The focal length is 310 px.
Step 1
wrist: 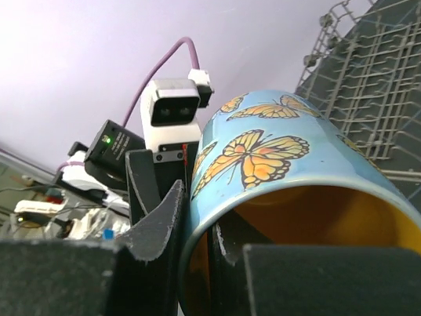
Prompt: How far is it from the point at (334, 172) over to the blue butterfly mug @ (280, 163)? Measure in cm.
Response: Approximately 1.6 cm.

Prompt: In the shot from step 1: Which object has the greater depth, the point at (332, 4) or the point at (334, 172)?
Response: The point at (332, 4).

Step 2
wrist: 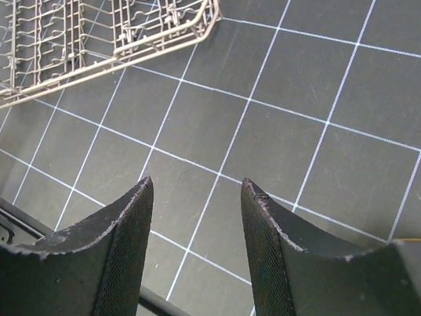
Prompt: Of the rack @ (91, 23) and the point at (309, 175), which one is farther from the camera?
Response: The rack @ (91, 23).

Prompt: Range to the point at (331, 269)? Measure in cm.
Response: Approximately 4.9 cm.

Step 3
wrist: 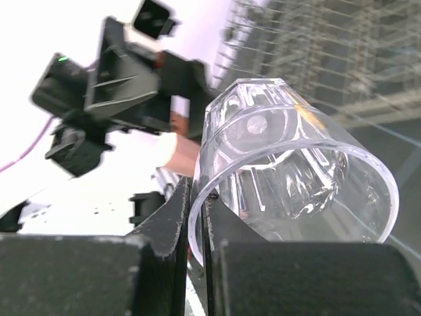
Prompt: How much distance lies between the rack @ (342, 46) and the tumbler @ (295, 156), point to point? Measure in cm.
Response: Approximately 43.3 cm.

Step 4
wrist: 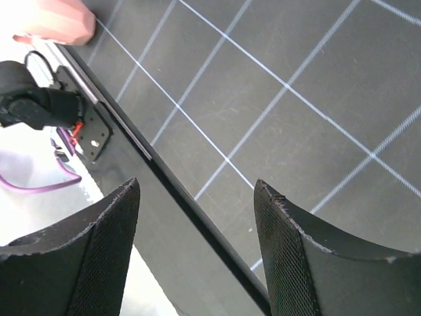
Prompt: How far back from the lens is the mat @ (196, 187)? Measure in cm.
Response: Approximately 39.5 cm.

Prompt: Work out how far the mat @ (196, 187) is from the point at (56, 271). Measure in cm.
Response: Approximately 33.3 cm.

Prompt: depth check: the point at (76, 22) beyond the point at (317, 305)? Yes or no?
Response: Yes.

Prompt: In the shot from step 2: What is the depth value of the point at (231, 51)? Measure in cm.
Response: Approximately 43.5 cm.

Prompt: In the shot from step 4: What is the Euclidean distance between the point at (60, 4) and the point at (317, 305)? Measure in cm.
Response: Approximately 52.9 cm.

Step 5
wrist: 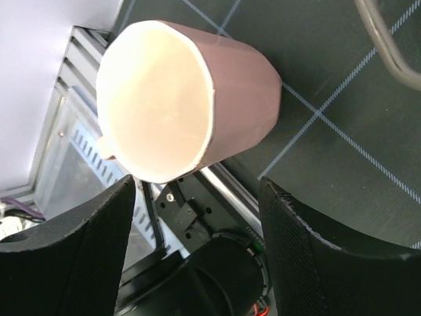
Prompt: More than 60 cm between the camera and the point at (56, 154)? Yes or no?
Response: No.

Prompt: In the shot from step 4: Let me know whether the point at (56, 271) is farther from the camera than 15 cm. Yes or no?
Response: No.

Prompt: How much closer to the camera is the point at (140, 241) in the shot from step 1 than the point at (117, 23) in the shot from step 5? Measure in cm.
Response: 23.5 cm.

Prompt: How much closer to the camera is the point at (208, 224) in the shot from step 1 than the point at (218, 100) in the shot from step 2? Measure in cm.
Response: 33.4 cm.

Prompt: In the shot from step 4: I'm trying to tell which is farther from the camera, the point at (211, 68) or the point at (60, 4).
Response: The point at (60, 4).

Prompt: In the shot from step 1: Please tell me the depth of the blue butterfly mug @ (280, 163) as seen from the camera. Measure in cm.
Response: Approximately 9.8 cm.

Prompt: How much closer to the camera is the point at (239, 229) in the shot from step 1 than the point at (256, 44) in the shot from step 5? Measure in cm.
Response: 14.4 cm.

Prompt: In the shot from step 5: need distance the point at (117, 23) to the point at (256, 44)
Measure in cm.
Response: Approximately 16.3 cm.

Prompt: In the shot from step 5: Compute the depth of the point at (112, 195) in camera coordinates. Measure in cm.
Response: Approximately 11.8 cm.

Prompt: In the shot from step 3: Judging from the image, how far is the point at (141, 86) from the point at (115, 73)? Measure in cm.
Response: Approximately 4.5 cm.

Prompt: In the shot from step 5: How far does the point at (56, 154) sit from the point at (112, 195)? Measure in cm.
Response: Approximately 35.2 cm.

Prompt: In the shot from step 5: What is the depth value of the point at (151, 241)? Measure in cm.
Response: Approximately 34.5 cm.

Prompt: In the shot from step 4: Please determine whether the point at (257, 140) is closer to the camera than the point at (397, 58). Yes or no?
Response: No.

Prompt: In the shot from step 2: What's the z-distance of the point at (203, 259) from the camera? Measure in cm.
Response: Approximately 39.9 cm.

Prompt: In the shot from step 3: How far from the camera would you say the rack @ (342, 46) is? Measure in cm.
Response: Approximately 51.4 cm.

